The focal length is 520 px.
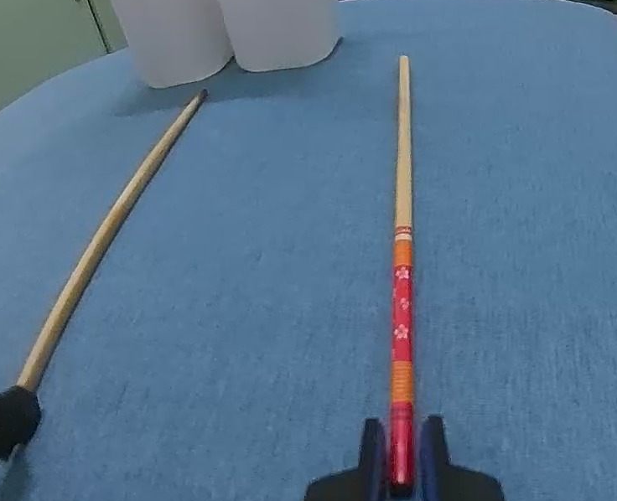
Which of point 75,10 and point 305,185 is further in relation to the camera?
point 75,10

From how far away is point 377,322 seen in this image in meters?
0.154

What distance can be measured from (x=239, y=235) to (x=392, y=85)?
0.127 m

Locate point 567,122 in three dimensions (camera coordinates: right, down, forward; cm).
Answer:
(11.6, -6.2, 21.1)

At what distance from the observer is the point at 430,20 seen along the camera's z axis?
0.333 m

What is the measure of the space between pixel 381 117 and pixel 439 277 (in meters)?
0.109

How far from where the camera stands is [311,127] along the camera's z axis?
0.249m

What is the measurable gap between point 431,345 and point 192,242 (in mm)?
108

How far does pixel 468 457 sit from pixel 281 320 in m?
0.074

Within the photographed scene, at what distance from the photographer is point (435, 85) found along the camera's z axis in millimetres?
257

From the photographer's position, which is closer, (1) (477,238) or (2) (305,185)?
(1) (477,238)

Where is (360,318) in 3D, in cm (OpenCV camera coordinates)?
(1.6, 2.1, 15.7)

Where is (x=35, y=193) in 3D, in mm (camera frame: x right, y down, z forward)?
(-170, -39, 286)

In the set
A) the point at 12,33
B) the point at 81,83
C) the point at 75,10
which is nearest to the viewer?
the point at 81,83

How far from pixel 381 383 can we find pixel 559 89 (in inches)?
7.46

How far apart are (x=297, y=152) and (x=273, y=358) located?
11.3 centimetres

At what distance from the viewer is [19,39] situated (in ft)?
4.290

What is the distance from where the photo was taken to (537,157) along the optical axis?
196 millimetres

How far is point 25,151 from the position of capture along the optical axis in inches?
13.72

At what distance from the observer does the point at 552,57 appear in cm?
26.4

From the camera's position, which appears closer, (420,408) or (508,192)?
(420,408)

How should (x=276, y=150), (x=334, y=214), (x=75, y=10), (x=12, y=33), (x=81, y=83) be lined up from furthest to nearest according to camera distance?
1. (x=75, y=10)
2. (x=12, y=33)
3. (x=81, y=83)
4. (x=276, y=150)
5. (x=334, y=214)

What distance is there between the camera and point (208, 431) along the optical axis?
0.462 feet
